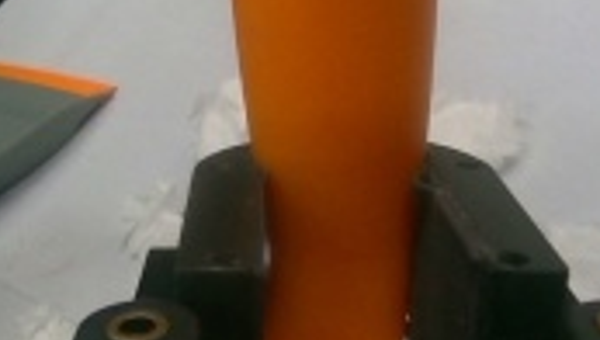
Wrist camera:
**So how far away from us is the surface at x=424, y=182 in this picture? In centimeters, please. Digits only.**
9.6

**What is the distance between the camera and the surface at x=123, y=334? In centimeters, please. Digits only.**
6.9

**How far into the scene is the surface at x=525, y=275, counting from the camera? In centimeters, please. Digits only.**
7.5

